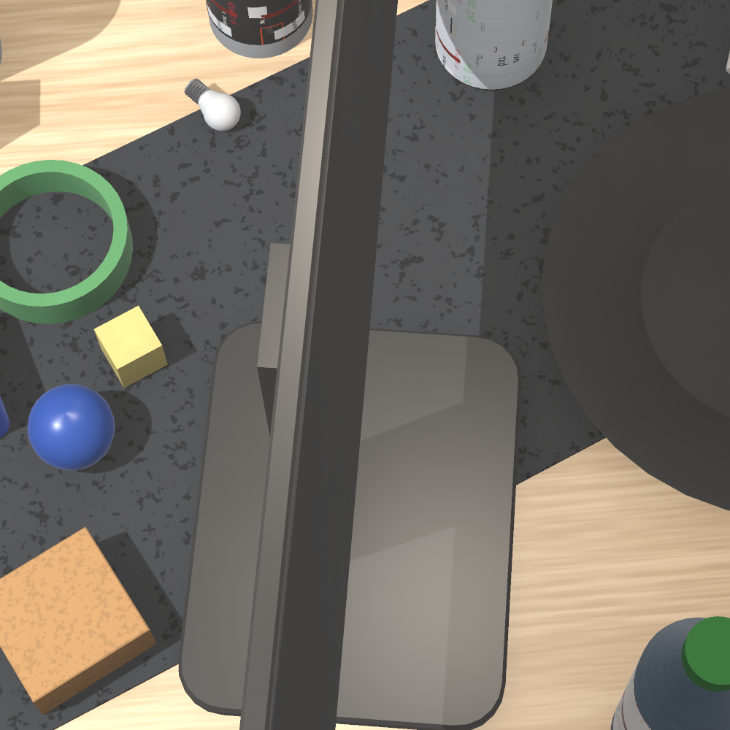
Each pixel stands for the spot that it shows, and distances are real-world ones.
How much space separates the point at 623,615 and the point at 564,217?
22.8 cm

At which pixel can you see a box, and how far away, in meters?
(68, 621), 0.988 meters

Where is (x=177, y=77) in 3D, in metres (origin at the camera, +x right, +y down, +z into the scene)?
(-0.111, -0.171, 1.146)

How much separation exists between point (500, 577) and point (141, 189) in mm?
310

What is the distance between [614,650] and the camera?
101.0 cm

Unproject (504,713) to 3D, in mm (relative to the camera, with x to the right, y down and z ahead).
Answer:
(72, 180, 998)

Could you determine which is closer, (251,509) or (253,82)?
(251,509)

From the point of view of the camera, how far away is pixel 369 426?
3.437 feet

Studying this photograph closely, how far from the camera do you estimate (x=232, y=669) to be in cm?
99.8

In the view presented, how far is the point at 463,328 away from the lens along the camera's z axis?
1.080 m

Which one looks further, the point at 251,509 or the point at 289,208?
the point at 289,208

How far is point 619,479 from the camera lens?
1.046 m

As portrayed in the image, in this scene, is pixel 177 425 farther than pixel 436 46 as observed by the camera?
No

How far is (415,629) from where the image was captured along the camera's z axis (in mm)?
1004

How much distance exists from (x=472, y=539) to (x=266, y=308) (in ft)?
0.937

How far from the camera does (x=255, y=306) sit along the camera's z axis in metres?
1.087

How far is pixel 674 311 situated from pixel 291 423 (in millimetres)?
553

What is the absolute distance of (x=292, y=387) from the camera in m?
0.566
